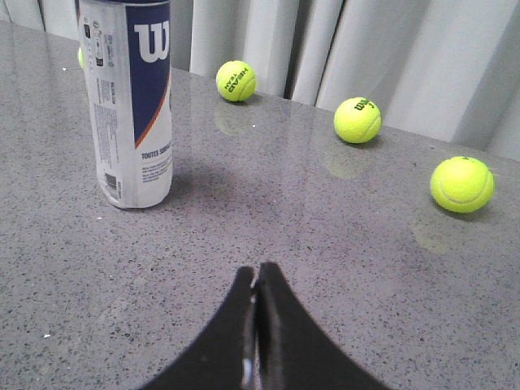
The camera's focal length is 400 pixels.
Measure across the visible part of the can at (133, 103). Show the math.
Actual size ≈ 6.7 cm
Edges: (89, 104), (169, 103)
Size in the image = √((169 - 89)² + (104 - 103)²) = 80 px
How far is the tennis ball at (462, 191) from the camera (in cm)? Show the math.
Actual size ≈ 6.4 cm
Edges: (462, 156), (462, 212)
Size in the image = 212 - 156 = 56 px
Depth = focal length × actual size / size in the image = 400 × 6.4 / 56 = 45.7 cm
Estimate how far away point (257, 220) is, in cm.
42.4
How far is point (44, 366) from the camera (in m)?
0.271
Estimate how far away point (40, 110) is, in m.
0.564
